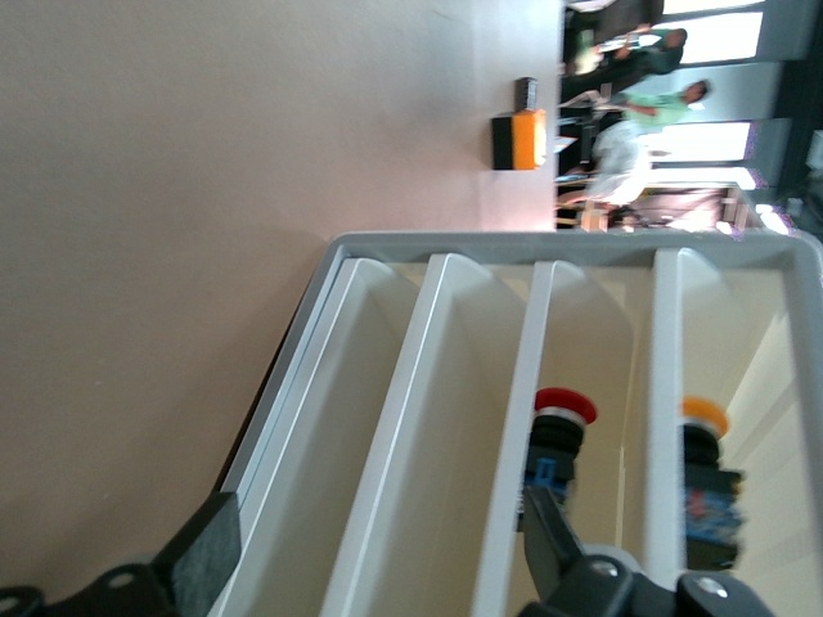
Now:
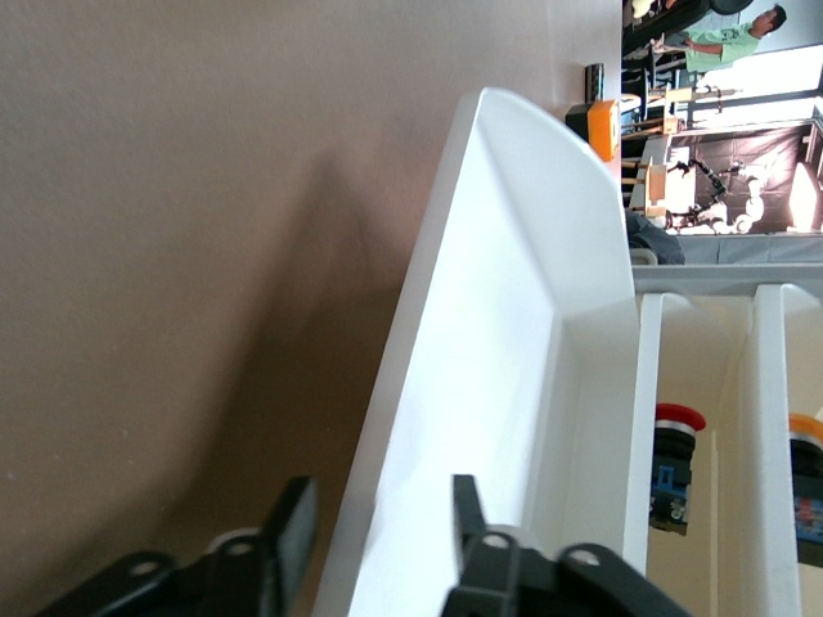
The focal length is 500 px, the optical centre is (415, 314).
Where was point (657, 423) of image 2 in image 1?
[540, 411]
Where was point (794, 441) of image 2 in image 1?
[688, 426]
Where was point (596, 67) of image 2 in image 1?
[526, 80]
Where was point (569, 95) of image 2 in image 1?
[496, 101]
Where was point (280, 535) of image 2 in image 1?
on the gripper
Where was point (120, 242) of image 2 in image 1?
out of view
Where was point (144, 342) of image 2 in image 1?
out of view
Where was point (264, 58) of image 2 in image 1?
out of view
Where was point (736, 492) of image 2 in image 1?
[625, 492]
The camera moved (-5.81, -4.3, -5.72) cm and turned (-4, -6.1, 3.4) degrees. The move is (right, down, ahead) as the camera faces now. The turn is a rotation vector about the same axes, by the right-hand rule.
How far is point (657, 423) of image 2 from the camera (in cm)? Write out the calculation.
In image 1: (540, 411)
Lens distortion: small
Corrected for the turn = (540, 411) rotated by (4, 6.1, -3.4) degrees = (601, 369)
Shift in x = 601 − 657 = -56 px
Pixels from centre = 601 − 415 = 186 px
Depth = (focal length × move right − pixels from centre × move ahead) ÷ shift = (500 × (-5.81) − 186 × (-5.72)) ÷ (-56) = (-2905 − (-1063.92)) ÷ (-56) = -1841.08 ÷ (-56) = 32.9 cm
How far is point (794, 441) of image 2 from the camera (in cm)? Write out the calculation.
In image 1: (688, 426)
Lens distortion: small
Corrected for the turn = (688, 426) rotated by (4, 6.1, -3.4) degrees = (763, 377)
Shift in y = 377 − 441 = -64 px
Pixels from centre = 377 − 314 = 63 px
Depth = (focal length × move down − pixels from centre × move ahead) ÷ shift = (500 × (-4.3) − 63 × (-5.72)) ÷ (-64) = (-2150 − (-360.36)) ÷ (-64) = -1789.64 ÷ (-64) = 28.0 cm
